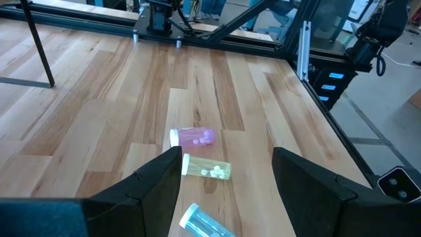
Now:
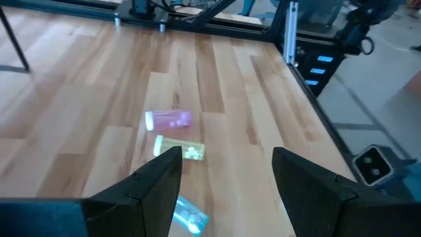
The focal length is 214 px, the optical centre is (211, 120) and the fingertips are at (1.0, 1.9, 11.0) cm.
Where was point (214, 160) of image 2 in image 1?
[238, 180]
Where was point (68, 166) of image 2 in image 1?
[97, 185]
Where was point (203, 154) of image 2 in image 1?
[229, 173]
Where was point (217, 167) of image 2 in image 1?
[242, 187]
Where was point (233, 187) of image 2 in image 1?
[259, 208]
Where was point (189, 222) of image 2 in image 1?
out of view
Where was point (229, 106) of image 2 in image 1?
[249, 124]
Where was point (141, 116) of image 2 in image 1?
[164, 134]
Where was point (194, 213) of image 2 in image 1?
[224, 235]
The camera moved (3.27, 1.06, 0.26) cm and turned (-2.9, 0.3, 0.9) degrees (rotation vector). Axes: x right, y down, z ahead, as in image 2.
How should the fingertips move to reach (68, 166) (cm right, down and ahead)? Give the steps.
Same point in image 1: (97, 185)
Lens distortion: small
Corrected for the turn = (97, 185) rotated by (2.9, -0.3, -0.9) degrees = (98, 175)
Parallax in x = 98 - 68 = 30 px
Pixels from centre = 98 - 211 = -113 px
Depth = (focal length * move right - pixels from centre * move ahead) / parallax = (214 * 3.27 - (-113) * 0.26) / 30 = (699.78 - (-29.38)) / 30 = 729.16 / 30 = 24.3 cm
Right of the camera ≈ -16.5 cm
Down from the camera ≈ 5.4 cm
Offset = (right, down, depth) - fingertips = (-16.5, 5.4, 24.3) - (1.0, 1.9, 11.0) = (-17.5, 3.5, 13.3) cm
Between the fingers? no
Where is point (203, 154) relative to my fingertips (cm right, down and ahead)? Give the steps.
Same point in image 1: (229, 173)
Lens distortion: small
Corrected for the turn = (229, 173) rotated by (2.9, -0.3, -0.9) degrees = (228, 161)
Parallax in x = 228 - 203 = 25 px
Pixels from centre = 228 - 211 = 17 px
Depth = (focal length * move right - pixels from centre * move ahead) / parallax = (214 * 3.27 - 17 * 0.26) / 25 = (699.78 - 4.42) / 25 = 695.36 / 25 = 27.8 cm
Right of the camera = (x - centre x) * depth / focal length = (203 - 211) * 27.8 / 214 = -1.0 cm
Down from the camera = (y - centre y) * depth / focal length = (154 - 120) * 27.8 / 214 = 4.4 cm
Offset = (right, down, depth) - fingertips = (-1.0, 4.4, 27.8) - (1.0, 1.9, 11.0) = (-2.0, 2.5, 16.8) cm
Between the fingers? no
